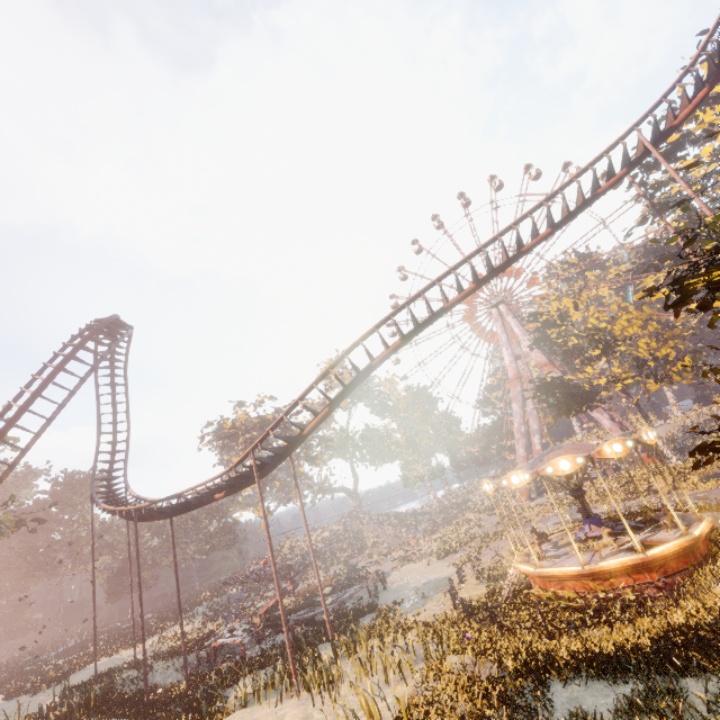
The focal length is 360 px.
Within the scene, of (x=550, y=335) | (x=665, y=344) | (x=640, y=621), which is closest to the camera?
(x=640, y=621)

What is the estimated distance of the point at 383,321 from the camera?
16.5m

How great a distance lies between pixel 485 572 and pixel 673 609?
1172cm

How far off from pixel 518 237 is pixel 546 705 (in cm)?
1656

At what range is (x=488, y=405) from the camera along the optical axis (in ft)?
222

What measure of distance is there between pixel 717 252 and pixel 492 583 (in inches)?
813

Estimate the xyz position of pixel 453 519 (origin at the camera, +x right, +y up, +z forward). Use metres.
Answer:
(14.43, -24.46, 55.31)

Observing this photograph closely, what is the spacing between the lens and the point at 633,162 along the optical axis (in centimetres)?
1691

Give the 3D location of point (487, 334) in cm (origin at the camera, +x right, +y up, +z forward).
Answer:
(2063, 409, 5816)

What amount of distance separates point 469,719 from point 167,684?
73.7 ft

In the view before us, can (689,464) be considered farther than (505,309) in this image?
No

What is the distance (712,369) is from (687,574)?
12.4 metres

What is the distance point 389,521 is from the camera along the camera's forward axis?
59875mm

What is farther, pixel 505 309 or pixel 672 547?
pixel 505 309

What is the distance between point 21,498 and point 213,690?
8977 cm

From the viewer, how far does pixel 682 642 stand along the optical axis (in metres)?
8.19

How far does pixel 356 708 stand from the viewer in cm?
1057

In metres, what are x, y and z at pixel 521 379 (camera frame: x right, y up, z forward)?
(22.69, -2.77, 50.59)

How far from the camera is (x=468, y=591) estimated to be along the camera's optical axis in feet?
64.6

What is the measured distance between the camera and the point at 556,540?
60.8 feet

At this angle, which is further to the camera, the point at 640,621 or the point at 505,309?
the point at 505,309

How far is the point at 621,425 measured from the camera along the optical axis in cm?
4203

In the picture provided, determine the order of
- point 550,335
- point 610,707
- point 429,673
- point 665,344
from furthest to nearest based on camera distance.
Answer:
point 550,335 → point 665,344 → point 429,673 → point 610,707
